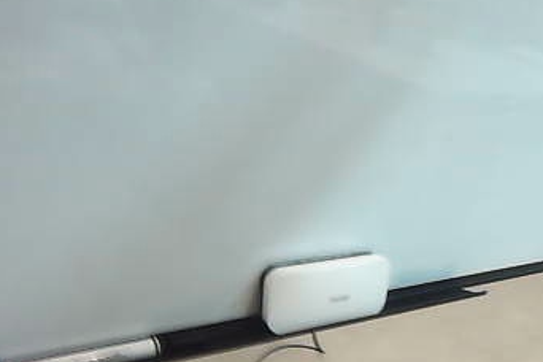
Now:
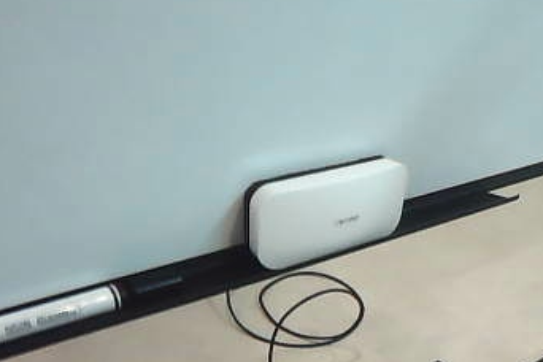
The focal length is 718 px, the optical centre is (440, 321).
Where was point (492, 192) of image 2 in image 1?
[465, 289]
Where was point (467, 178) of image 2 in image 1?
[444, 276]
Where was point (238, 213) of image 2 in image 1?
[254, 290]
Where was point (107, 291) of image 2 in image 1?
[150, 342]
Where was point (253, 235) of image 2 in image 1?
[265, 308]
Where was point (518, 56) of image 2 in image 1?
[485, 182]
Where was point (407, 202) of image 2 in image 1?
[391, 291]
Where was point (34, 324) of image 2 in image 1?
out of view
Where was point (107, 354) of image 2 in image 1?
out of view
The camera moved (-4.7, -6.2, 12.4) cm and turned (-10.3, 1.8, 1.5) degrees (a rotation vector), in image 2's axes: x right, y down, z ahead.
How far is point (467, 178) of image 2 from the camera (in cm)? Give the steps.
Match in image 1: (444, 276)
Lens distortion: small
Corrected for the turn = (444, 276) rotated by (10.3, -1.8, -1.5) degrees = (418, 144)
Shift in x = 418 − 467 = -49 px
Pixels from centre = 418 − 440 = -22 px
Depth = (focal length × move right − pixels from centre × move ahead) ÷ shift = (718 × (-4.7) − (-22) × 12.4) ÷ (-49) = (-3374.6 − (-272.8)) ÷ (-49) = -3101.8 ÷ (-49) = 63.3 cm
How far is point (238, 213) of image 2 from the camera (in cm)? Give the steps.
Match in image 1: (254, 290)
Lens distortion: small
Corrected for the turn = (254, 290) rotated by (10.3, -1.8, -1.5) degrees = (222, 163)
Shift in y = 163 − 213 = -50 px
Pixels from centre = 163 − 321 = -158 px
Depth = (focal length × move down − pixels from centre × move ahead) ÷ shift = (718 × (-6.2) − (-158) × 12.4) ÷ (-50) = (-4451.6 − (-1959.2)) ÷ (-50) = -2492.4 ÷ (-50) = 49.8 cm
